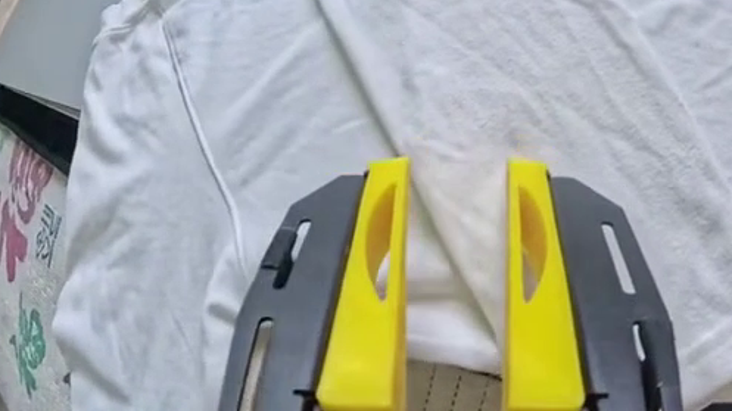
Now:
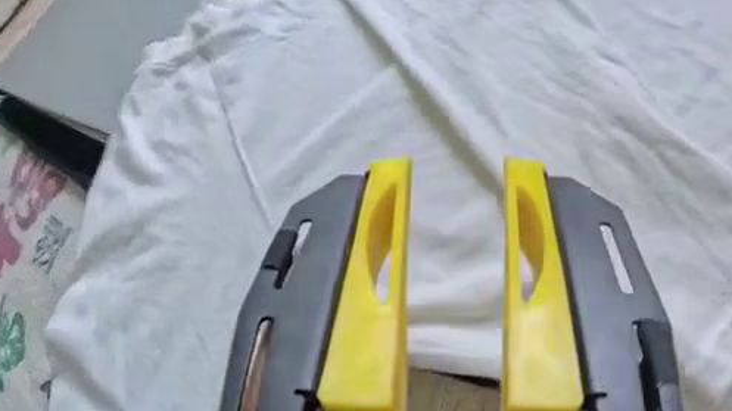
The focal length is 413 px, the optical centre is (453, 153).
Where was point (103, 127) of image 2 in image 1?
[76, 105]
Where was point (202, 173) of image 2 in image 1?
[160, 143]
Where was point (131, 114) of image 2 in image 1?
[93, 89]
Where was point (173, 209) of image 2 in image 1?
[139, 188]
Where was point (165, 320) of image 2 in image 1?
[145, 304]
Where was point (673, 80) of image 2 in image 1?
out of view
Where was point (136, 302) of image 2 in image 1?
[120, 288]
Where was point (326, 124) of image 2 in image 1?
[274, 71]
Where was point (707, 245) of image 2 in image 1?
[725, 199]
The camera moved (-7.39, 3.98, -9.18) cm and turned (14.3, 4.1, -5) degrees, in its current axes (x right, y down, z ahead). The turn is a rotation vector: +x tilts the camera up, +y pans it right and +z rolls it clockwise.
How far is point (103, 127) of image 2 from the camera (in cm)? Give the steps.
In image 1: (76, 105)
Lens distortion: too large to triangulate
Estimated depth ≈ 69.1 cm
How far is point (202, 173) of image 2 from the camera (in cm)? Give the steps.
In image 1: (160, 143)
Lens distortion: too large to triangulate
Estimated depth ≈ 55.2 cm
